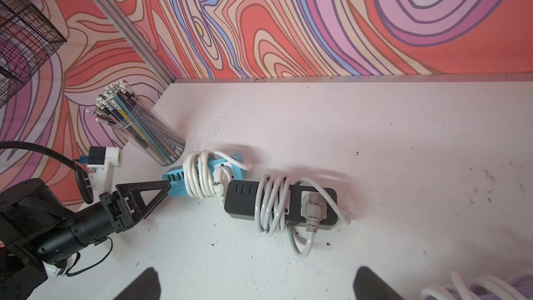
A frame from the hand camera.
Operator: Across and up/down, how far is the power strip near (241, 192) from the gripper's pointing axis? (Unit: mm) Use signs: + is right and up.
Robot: [-24, -97]
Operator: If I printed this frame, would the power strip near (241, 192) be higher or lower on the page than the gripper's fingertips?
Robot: higher
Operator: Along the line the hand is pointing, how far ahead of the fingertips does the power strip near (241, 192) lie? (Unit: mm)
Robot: 201
